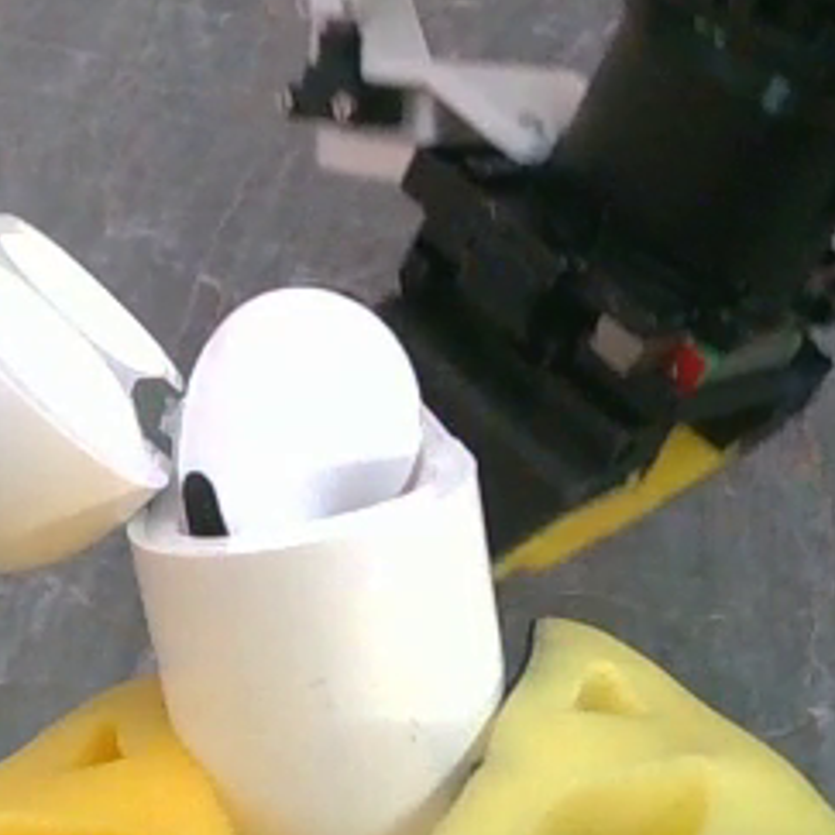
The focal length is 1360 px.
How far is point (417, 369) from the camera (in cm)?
26.5
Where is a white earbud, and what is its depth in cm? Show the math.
Position in the image: (307, 407)
Opposite edges: (180, 428), (416, 381)
Apparent size = sqrt((416 - 180)^2 + (428 - 381)^2) = 241 px
Actual size: about 1.4 cm
Depth = focal length * actual size / apparent size = 1360 * 1.4 / 241 = 7.9 cm
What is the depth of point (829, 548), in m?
0.348
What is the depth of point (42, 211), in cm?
48.7
